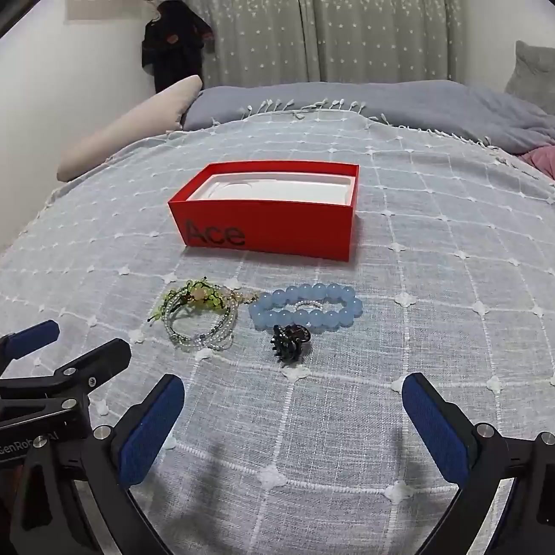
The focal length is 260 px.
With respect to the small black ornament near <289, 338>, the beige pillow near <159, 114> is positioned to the left in the frame.
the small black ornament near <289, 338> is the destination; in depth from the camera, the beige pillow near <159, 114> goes closer
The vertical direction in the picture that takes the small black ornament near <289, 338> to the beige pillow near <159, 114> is up.
